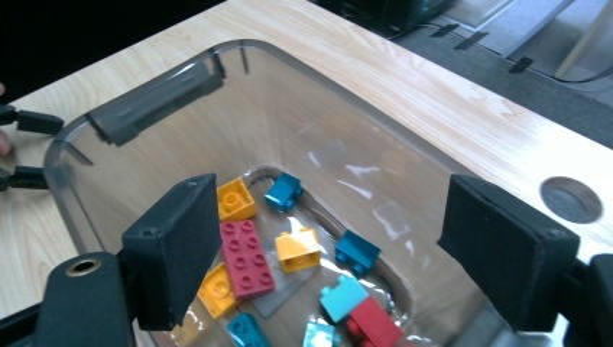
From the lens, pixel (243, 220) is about 27.7 cm away.
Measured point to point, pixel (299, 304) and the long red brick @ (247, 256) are 5.5 cm apart.
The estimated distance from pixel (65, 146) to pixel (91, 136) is 1.7 cm.
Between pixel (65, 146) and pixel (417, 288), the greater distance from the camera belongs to pixel (417, 288).
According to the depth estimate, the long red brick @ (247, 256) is 24.6 cm from the camera.
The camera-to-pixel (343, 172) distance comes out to 24.1 cm.
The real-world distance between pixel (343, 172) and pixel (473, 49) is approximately 148.9 cm.
